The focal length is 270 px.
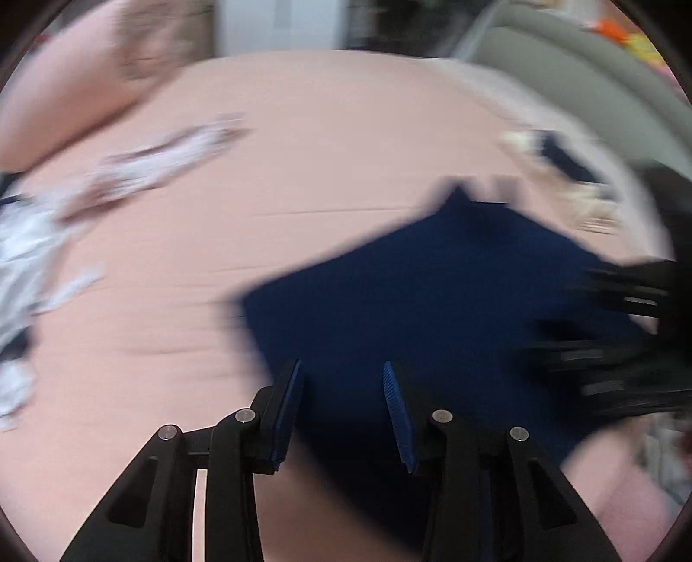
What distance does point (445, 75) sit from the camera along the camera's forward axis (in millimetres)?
708

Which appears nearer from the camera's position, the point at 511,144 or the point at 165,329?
the point at 165,329

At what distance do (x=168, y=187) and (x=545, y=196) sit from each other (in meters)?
0.563

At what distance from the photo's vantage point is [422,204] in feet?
0.886

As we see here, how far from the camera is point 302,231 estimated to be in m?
0.235

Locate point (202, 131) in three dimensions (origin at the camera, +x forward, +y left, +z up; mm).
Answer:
(331, 227, 263)

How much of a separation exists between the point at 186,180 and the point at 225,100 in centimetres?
30.5

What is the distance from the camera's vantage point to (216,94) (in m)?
0.434

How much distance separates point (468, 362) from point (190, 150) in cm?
39.4

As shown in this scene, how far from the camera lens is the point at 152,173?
0.238 metres

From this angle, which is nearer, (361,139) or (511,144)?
(361,139)

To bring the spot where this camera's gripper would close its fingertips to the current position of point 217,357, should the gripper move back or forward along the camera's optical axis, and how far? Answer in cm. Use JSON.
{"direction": "forward", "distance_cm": 4.0}

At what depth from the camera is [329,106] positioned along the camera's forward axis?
393mm

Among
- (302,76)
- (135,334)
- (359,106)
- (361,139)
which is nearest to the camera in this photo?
(135,334)

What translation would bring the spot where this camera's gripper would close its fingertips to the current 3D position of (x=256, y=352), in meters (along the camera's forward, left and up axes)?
(0.044, 0.059, -0.007)

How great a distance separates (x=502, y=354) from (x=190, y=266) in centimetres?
25.8

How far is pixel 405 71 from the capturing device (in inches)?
25.40

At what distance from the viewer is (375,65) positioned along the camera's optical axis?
2.116ft

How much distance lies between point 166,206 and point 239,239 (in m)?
0.115

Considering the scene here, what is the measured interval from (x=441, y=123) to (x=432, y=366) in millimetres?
468

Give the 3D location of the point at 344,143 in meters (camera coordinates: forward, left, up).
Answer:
(0.323, -0.004, 0.204)

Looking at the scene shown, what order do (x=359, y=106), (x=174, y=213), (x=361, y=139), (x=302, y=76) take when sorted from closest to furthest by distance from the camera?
(x=174, y=213) < (x=361, y=139) < (x=359, y=106) < (x=302, y=76)

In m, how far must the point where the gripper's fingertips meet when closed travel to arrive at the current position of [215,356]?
0.099

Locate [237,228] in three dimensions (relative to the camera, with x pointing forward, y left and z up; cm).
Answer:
(23.1, 9.8, 6.0)

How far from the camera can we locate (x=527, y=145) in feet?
1.227

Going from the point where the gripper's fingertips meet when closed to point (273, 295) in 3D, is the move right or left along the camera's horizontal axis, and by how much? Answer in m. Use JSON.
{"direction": "left", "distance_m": 0.051}

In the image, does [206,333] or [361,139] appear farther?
[361,139]
